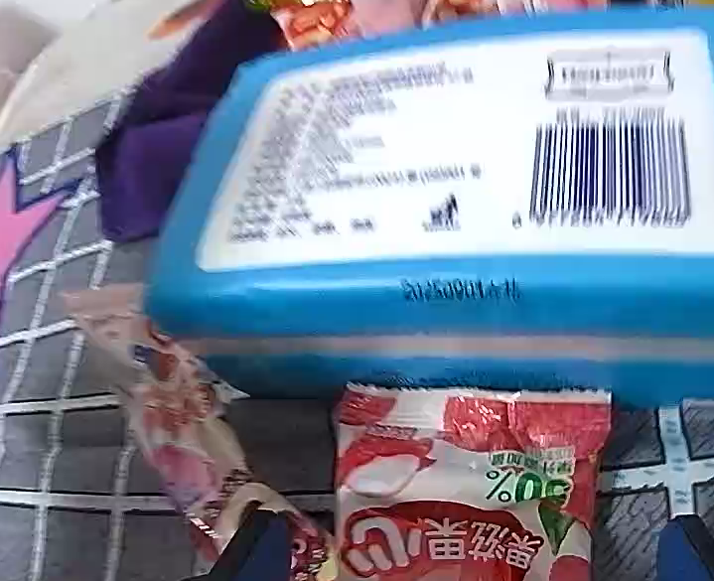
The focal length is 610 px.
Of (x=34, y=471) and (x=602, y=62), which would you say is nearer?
(x=602, y=62)

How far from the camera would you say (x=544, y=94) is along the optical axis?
12.2cm

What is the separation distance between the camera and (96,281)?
0.25 meters

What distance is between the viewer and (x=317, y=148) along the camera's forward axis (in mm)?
141

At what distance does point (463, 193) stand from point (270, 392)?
8.7 cm

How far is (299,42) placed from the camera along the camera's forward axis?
23.5 centimetres

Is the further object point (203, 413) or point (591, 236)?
point (203, 413)

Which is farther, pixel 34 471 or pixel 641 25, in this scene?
pixel 34 471

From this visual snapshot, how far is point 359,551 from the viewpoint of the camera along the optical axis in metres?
0.12

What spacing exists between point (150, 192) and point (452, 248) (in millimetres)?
168

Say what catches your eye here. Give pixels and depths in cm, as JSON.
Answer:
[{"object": "blue box", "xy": [501, 204], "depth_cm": 11.2}, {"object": "red-and-white fruit snack packet", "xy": [467, 541], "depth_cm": 12.0}]

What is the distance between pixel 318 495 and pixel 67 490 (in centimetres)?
10.6

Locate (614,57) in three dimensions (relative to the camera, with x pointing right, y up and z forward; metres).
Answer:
(0.054, 0.054, 0.121)

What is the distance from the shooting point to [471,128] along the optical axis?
0.12m

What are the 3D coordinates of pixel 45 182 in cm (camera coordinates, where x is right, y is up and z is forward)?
(-19.1, 6.9, 33.4)

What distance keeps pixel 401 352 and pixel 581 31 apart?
8.7 centimetres

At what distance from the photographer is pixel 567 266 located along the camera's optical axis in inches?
3.98

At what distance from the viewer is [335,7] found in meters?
0.23
